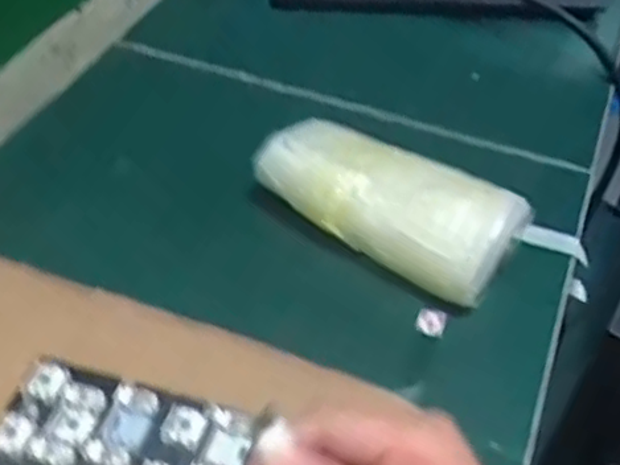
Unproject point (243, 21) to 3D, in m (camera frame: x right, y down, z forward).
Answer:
(-0.048, -0.152, 0.597)

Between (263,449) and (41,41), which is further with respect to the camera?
(41,41)

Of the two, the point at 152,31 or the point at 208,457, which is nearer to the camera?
the point at 208,457

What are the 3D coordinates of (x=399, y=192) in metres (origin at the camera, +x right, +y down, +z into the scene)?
(0.042, -0.019, 0.386)

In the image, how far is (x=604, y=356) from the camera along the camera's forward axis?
0.523 metres

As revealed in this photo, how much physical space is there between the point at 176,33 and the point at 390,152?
295mm

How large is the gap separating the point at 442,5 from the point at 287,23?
107 millimetres

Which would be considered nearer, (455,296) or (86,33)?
(455,296)

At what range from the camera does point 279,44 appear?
22.95 inches

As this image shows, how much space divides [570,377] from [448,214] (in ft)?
1.037

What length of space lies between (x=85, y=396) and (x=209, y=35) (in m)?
0.376

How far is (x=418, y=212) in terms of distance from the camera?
376 millimetres

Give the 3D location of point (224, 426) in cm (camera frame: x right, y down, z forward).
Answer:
(-3.2, 7.1, 30.6)

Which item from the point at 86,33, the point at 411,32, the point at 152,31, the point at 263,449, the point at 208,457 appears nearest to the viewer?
the point at 263,449

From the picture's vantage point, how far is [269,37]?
1.927ft

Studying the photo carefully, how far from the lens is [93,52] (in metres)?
0.500

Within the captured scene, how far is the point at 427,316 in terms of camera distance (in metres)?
0.372

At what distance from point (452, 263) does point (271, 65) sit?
11.28 inches

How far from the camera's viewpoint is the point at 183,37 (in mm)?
637

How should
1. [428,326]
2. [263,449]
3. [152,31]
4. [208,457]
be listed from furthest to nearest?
[152,31], [428,326], [208,457], [263,449]

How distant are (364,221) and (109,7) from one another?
265 millimetres

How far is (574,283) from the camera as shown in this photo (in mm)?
420

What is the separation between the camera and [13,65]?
504 millimetres
